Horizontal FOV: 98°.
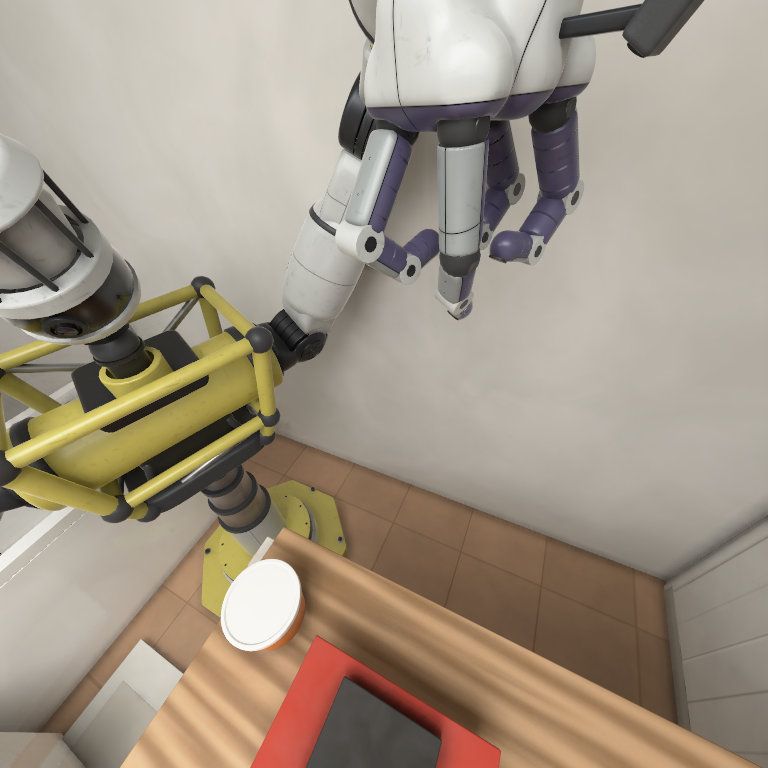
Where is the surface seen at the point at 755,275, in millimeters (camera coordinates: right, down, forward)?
(633, -185, 563)

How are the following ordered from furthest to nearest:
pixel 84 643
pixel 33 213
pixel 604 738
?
pixel 84 643 > pixel 604 738 > pixel 33 213

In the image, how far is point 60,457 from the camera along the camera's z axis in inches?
22.99

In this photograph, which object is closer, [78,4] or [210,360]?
[210,360]

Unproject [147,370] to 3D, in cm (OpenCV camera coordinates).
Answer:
(-42.4, -2.4, 59.2)

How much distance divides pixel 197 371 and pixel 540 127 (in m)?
0.605

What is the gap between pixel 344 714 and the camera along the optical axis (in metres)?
0.364

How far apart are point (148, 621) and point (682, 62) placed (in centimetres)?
201.3

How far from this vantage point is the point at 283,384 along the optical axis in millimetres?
1478

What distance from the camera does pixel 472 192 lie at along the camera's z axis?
0.689 feet

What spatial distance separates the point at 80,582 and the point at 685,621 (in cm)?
190.3

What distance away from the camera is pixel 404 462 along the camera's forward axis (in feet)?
4.793

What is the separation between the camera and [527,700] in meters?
0.439

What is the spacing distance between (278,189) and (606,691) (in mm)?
1151

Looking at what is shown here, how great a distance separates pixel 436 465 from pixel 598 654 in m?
0.778

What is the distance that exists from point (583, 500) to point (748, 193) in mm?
924

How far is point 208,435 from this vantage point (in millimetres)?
776

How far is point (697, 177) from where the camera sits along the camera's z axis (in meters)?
0.519

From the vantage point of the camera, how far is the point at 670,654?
1.056 metres

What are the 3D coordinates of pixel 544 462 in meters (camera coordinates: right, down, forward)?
(0.524, 0.256, 1.079)

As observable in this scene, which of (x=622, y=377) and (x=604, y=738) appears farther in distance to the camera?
(x=622, y=377)

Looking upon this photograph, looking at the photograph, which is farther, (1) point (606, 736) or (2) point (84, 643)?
(2) point (84, 643)

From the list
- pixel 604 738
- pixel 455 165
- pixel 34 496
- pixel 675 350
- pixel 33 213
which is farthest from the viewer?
pixel 675 350
